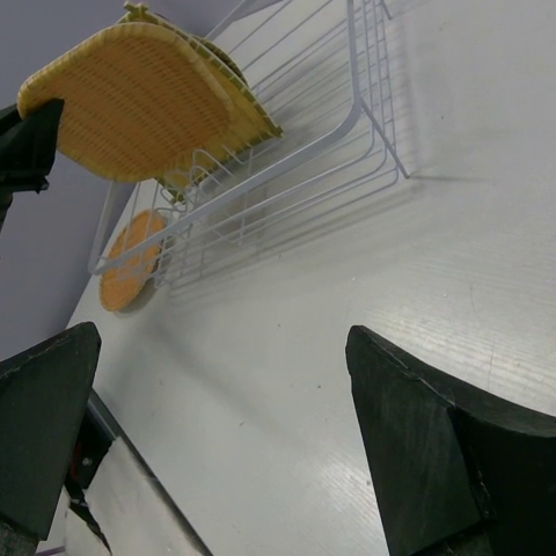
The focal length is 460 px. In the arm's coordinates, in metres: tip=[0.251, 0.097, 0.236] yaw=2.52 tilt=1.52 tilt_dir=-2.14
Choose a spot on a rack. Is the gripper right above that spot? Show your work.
Rack: at (344, 127)
Where the gripper would land: (488, 456)
Offset right in the picture ≈ 0.006 m, ignoring height (the point only appears left of the landing spot because of the viewpoint)
Offset up in the picture ≈ 0.206 m
Picture right, in the arm's axes = (cos(yaw), sin(yaw)) = (cos(2.52), sin(2.52)) = (-0.813, 0.582)
Picture up, in the arm's axes = (-sin(yaw), cos(yaw)) = (-0.582, -0.813)
Move = offset right * picture right + offset up * picture up = 0.006 * (-0.813, 0.582) + 0.206 * (-0.582, -0.813) = (-0.125, -0.164) m
New position = tip + move = (0.251, 0.097) + (-0.125, -0.164) = (0.126, -0.067) m
Distance to move = sqrt((-0.125)^2 + (-0.164)^2) = 0.206 m
Lined up (within 0.02 m)? 0.206 >= 0.02, so no
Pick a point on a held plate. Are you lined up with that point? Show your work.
Held plate: at (140, 99)
Where the gripper would land: (488, 456)
Offset right in the picture ≈ -0.172 m
Offset up in the picture ≈ 0.355 m
Picture right, in the arm's axes = (cos(yaw), sin(yaw)) = (cos(2.52), sin(2.52)) = (-0.813, 0.582)
Picture up, in the arm's axes = (-sin(yaw), cos(yaw)) = (-0.582, -0.813)
Move = offset right * picture right + offset up * picture up = -0.172 * (-0.813, 0.582) + 0.355 * (-0.582, -0.813) = (-0.067, -0.389) m
New position = tip + move = (0.251, 0.097) + (-0.067, -0.389) = (0.184, -0.292) m
Distance to move = sqrt((-0.067)^2 + (-0.389)^2) = 0.395 m
Lined up (within 0.02 m)? 0.395 >= 0.02, so no
